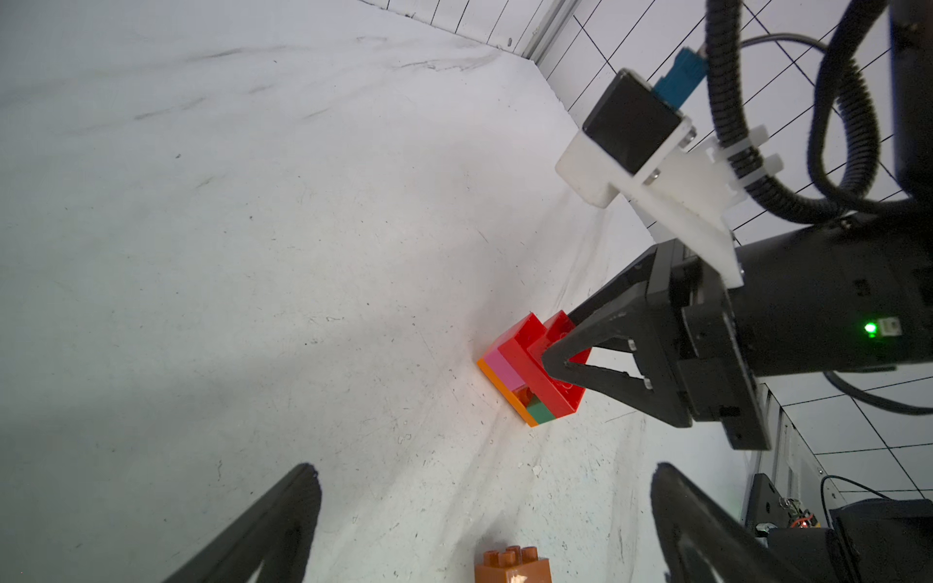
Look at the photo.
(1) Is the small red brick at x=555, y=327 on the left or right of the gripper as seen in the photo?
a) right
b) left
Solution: a
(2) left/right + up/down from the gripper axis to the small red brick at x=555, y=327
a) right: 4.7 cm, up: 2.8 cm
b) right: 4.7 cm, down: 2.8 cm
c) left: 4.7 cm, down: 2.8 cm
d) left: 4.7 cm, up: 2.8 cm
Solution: b
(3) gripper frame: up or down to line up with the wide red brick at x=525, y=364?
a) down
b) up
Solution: a
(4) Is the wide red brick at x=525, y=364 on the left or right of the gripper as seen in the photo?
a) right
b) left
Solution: a
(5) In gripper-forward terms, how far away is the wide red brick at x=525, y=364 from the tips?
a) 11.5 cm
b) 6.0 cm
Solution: a
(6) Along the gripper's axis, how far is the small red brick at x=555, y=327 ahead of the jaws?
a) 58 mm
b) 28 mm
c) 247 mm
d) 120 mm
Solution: d
